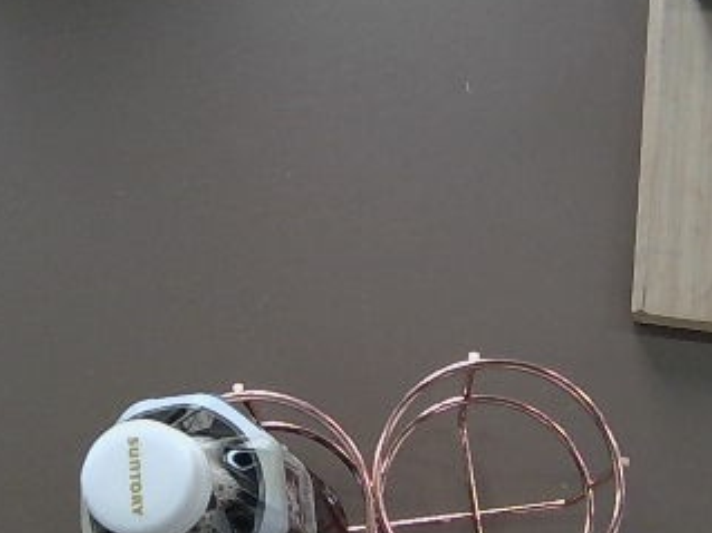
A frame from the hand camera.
**Question:** Tell me how far into the scene the surface at [592, 36] sits, measured from the camera. [centimetres]
**Answer:** Around 54.4 centimetres.

**Question:** If you stretched a string from the surface at [36, 143] straight to the surface at [507, 371], how long would it be in centimetres?
**Answer:** Looks like 25.4 centimetres.

**Question:** need distance the surface at [670, 41] to the surface at [181, 299]
[centimetres]
**Answer:** roughly 27.7 centimetres

**Question:** I'd like to know the distance between the surface at [688, 34] and the surface at [320, 464]. [centimetres]
**Answer:** ~28.6 centimetres

**Question:** how far away is the surface at [688, 34] from the camera in this shot
[centimetres]
**Answer:** The camera is 53.8 centimetres from the surface at [688, 34].

**Question:** how far away is the surface at [181, 299] from the camera in this shot
[centimetres]
**Answer:** I'd say 49.3 centimetres.

